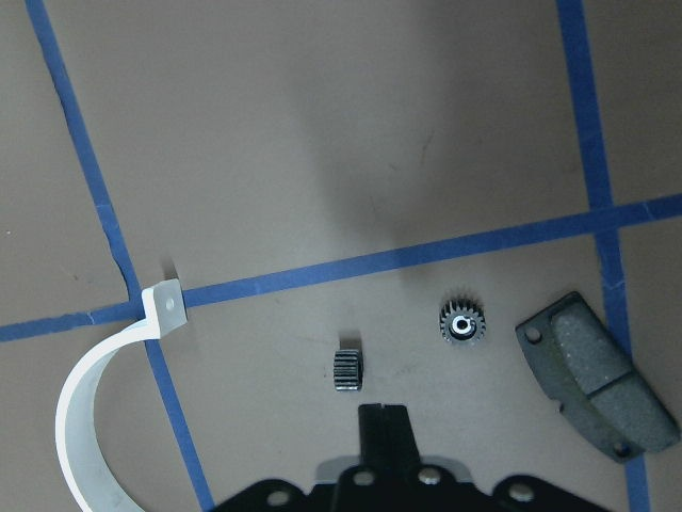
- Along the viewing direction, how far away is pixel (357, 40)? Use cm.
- About 23.5 cm.
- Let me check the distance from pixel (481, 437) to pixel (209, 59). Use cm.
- About 24.6 cm.
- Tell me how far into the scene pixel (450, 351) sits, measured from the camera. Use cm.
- About 26.1 cm.
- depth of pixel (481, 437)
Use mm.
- About 270 mm.
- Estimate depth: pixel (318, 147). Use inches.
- About 9.8 in.
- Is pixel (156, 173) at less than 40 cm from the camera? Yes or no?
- Yes.
